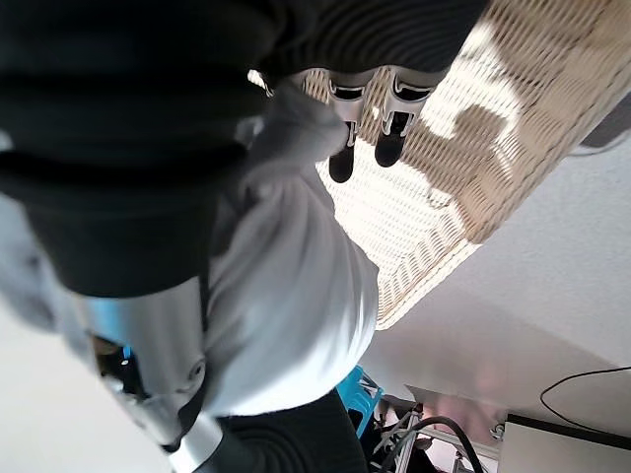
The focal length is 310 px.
Depth to the point at (438, 228), please.
Answer: 36.2 cm.
What is the distance between the camera and the point at (472, 98)?
Answer: 28.0 cm.
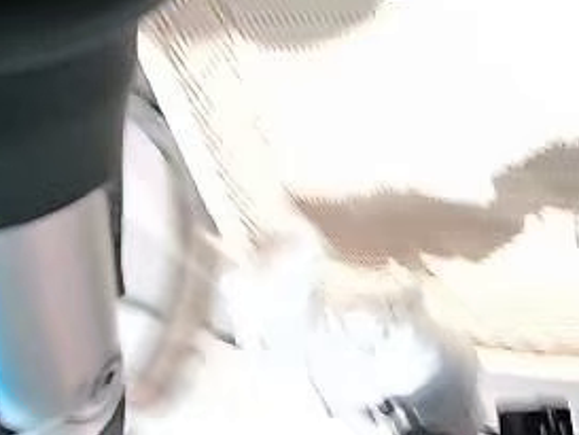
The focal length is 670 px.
Depth to the point at (340, 28), please.
Answer: 40.6 cm.
What is the distance between the camera and the point at (454, 32)?
Answer: 38.8 cm.
